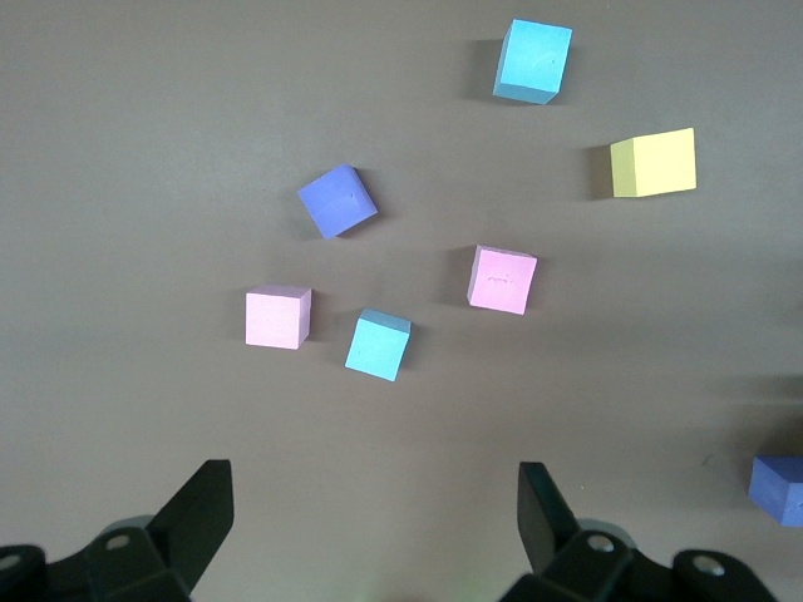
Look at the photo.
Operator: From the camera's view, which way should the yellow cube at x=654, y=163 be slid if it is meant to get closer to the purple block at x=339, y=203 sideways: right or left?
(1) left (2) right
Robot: (1) left
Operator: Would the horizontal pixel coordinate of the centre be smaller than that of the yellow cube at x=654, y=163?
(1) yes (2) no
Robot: (1) yes
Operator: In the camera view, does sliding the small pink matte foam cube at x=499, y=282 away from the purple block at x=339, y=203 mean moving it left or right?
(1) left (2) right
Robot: (2) right
